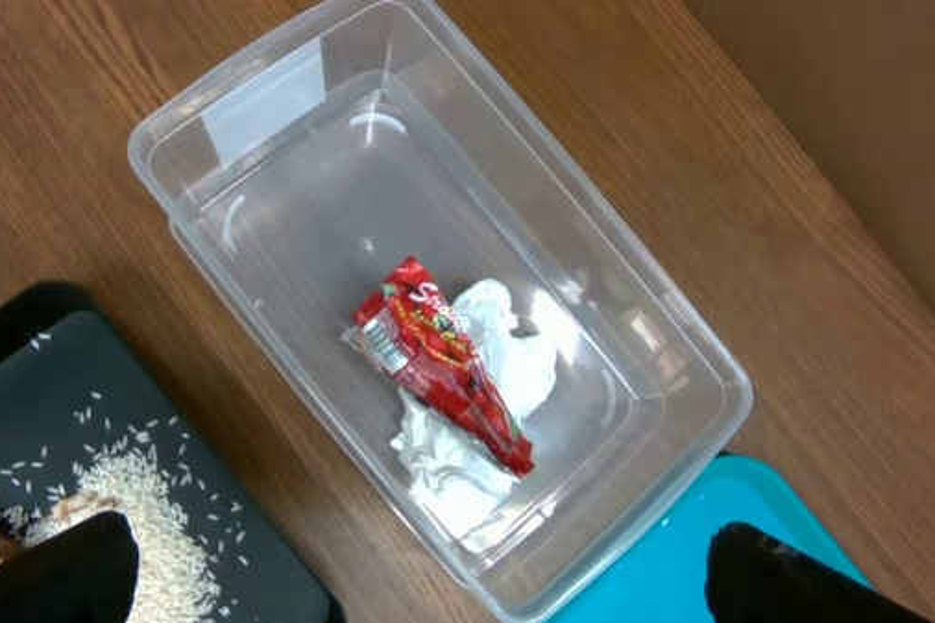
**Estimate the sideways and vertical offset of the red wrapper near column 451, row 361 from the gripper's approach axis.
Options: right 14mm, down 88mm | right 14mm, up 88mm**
right 14mm, down 88mm

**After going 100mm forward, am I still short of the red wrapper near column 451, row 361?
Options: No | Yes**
Yes

